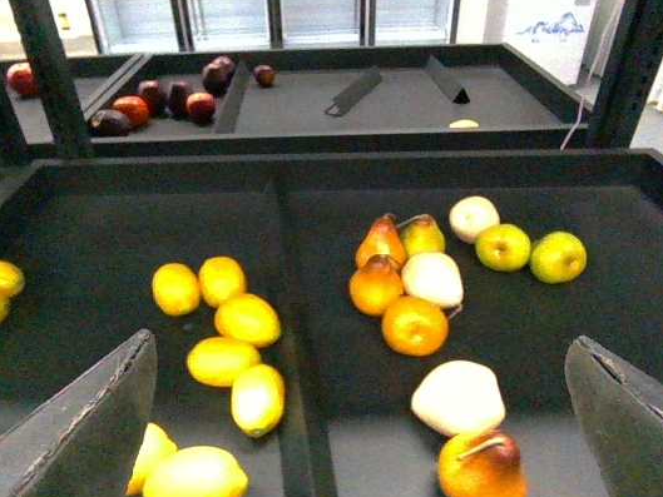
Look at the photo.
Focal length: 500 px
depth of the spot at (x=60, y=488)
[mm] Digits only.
69
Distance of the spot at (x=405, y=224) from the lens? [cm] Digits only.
85.7
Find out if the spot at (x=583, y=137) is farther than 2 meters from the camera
no
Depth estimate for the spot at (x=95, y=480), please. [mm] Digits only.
77
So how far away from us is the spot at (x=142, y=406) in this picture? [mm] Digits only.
91
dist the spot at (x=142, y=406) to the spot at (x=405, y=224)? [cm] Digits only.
78.6
